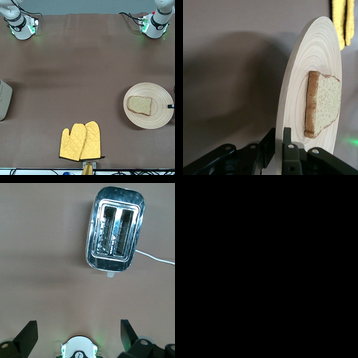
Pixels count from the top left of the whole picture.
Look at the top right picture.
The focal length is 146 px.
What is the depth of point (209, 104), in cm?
19.3
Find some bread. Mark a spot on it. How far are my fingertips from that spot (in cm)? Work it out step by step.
Where the fingertips would meet: pixel (279, 141), depth ≈ 16.4 cm
Bread: pixel (322, 103), depth ≈ 24.0 cm
Ahead = object depth - fingertip depth = 24.0 - 16.4 = 7.6 cm
Right of the fingertips ≈ 6.7 cm
Down from the fingertips ≈ -3.4 cm
Distance = sqrt(ahead^2 + right^2 + down^2) = sqrt(7.6^2 + 6.7^2 + (-3.4)^2) = 10.7 cm
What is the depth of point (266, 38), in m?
0.270
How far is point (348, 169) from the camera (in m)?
0.090
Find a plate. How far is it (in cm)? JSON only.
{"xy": [317, 51], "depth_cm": 23.2}
